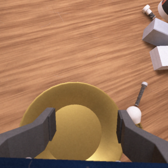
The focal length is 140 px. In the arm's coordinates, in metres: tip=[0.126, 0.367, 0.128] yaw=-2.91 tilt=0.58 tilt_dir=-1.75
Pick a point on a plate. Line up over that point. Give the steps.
Plate: pixel (78, 122)
Where the gripper would land: (71, 120)
Error right in the image: about 0.013 m
Error up in the image: about -0.004 m
Image right, in the arm's axes = (cos(yaw), sin(yaw)) = (cos(-2.91), sin(-2.91)) = (-0.973, -0.230)
Image up, in the arm's axes = (-sin(yaw), cos(yaw)) = (0.230, -0.973)
Move = error right * image right + error up * image up = 0.013 * (-0.973, -0.230) + (-0.004) * (0.230, -0.973) = (-0.014, 0.001) m
New position = tip + move = (0.126, 0.367) + (-0.014, 0.001) = (0.112, 0.368) m
Distance to move = sqrt((-0.014)^2 + 0.001^2) = 0.014 m
Lined up before moving (within 0.02 m)? 0.014 < 0.02, so yes
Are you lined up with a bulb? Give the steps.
Bulb: pixel (135, 115)
Where the gripper would land: (71, 120)
Error right in the image: about 0.113 m
Error up in the image: about 0.012 m
Image right, in the arm's axes = (cos(yaw), sin(yaw)) = (cos(-2.91), sin(-2.91)) = (-0.973, -0.230)
Image up, in the arm's axes = (-sin(yaw), cos(yaw)) = (0.230, -0.973)
Move = error right * image right + error up * image up = 0.113 * (-0.973, -0.230) + 0.012 * (0.230, -0.973) = (-0.107, -0.038) m
New position = tip + move = (0.126, 0.367) + (-0.107, -0.038) = (0.019, 0.329) m
Distance to move = sqrt((-0.107)^2 + (-0.038)^2) = 0.114 m
Lined up (within 0.02 m)? 0.114 >= 0.02, so no
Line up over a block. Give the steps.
Block: pixel (163, 58)
Where the gripper would land: (71, 120)
Error right in the image: about 0.185 m
Error up in the image: about 0.137 m
Image right, in the arm's axes = (cos(yaw), sin(yaw)) = (cos(-2.91), sin(-2.91)) = (-0.973, -0.230)
Image up, in the arm's axes = (-sin(yaw), cos(yaw)) = (0.230, -0.973)
Move = error right * image right + error up * image up = 0.185 * (-0.973, -0.230) + 0.137 * (0.230, -0.973) = (-0.148, -0.176) m
New position = tip + move = (0.126, 0.367) + (-0.148, -0.176) = (-0.022, 0.191) m
Distance to move = sqrt((-0.148)^2 + (-0.176)^2) = 0.230 m
Lined up before moving (within 0.02 m)? 0.230 >= 0.02, so no
